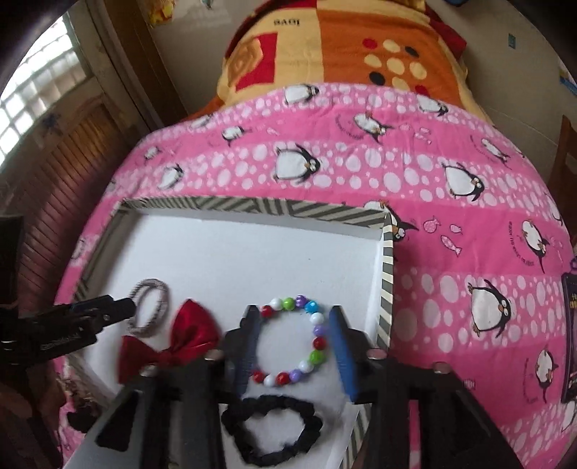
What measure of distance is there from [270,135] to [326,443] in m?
0.328

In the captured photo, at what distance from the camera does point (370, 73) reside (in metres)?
0.253

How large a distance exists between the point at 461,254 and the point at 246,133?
0.303 meters

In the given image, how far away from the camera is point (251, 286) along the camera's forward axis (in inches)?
7.17

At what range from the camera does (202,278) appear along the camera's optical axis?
0.641 feet

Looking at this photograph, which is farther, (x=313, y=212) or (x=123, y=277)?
(x=123, y=277)

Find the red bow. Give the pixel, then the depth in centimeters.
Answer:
(173,342), 15.2 centimeters

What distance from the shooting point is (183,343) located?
0.493ft

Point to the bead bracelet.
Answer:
(294,342)

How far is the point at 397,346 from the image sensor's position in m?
0.140

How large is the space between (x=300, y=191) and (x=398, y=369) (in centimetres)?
19.5

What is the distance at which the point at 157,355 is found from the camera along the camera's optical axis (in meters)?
0.145

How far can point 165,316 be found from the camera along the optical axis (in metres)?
0.183

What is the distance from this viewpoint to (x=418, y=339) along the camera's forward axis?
0.452 ft

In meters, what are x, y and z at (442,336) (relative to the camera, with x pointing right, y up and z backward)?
(0.116, -0.062, -0.134)

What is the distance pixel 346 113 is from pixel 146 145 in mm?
398

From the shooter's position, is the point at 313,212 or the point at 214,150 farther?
the point at 214,150

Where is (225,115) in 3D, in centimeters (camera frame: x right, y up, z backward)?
(-11.2, 24.0, -31.5)
